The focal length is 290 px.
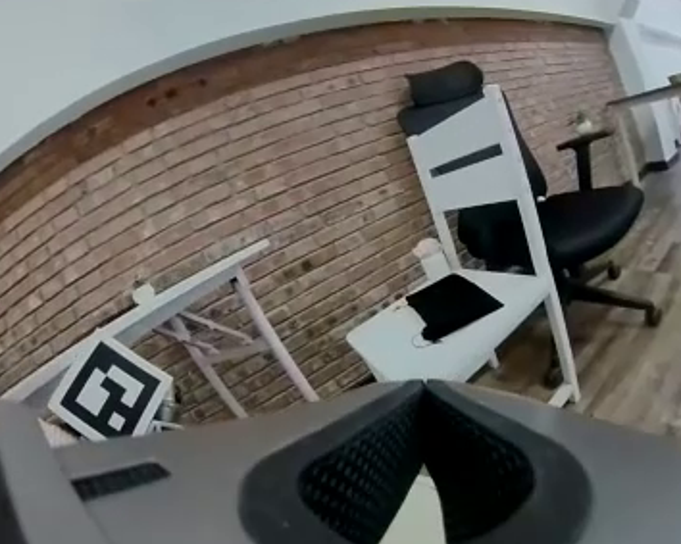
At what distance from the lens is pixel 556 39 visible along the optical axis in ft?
3.901

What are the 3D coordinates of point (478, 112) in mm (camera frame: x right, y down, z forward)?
(272, -338, 504)

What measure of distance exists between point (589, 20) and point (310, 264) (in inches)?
98.00

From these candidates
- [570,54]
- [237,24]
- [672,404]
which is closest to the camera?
[672,404]

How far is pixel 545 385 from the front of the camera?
0.712 meters

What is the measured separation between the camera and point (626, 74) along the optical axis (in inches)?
50.47

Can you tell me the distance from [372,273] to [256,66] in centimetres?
89.5

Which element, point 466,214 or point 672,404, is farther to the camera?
point 466,214

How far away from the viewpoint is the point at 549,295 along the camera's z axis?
52.8 centimetres

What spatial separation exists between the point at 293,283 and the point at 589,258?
0.943 m

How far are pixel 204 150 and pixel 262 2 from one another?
54.7cm

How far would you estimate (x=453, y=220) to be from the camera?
46.18 inches

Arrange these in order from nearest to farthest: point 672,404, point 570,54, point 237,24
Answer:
1. point 672,404
2. point 237,24
3. point 570,54

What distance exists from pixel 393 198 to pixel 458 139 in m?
0.522

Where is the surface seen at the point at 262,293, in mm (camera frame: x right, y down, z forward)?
(-273, 75, 1057)

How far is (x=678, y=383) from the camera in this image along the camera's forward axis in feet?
1.322

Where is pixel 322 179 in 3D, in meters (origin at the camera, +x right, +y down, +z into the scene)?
(-0.075, -0.333, 1.051)

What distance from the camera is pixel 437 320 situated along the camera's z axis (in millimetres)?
583

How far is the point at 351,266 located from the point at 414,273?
26.7 centimetres

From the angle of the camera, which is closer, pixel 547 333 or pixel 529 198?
pixel 529 198

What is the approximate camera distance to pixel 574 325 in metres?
0.833

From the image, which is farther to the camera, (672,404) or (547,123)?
(547,123)

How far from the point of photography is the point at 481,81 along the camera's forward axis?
0.949m
